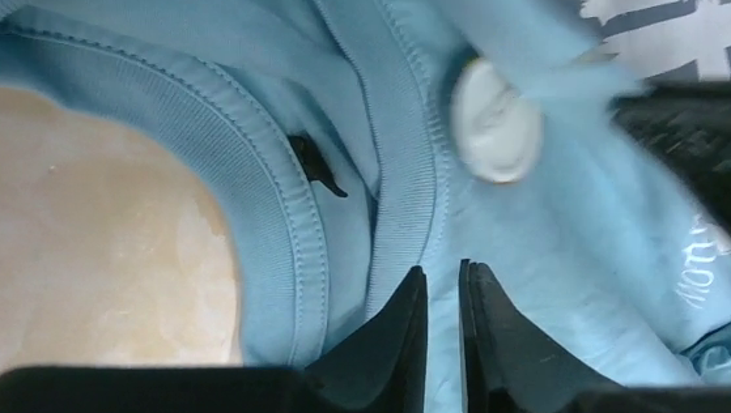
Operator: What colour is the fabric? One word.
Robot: Blue
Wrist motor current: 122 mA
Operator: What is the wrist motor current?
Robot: The wrist motor current is 122 mA.
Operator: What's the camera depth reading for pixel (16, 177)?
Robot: about 15.2 cm
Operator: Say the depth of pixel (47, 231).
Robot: about 16.0 cm
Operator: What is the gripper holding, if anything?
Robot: Nothing between its jaws.
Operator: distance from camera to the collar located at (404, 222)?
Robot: about 18.4 cm
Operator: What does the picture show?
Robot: A gripper's dark jaws are over light blue fabric with stitched ribbed bands, with a small black object, a blurry round whitish object and a pale tan surface also in view.
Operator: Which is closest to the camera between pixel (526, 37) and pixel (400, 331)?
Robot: pixel (400, 331)
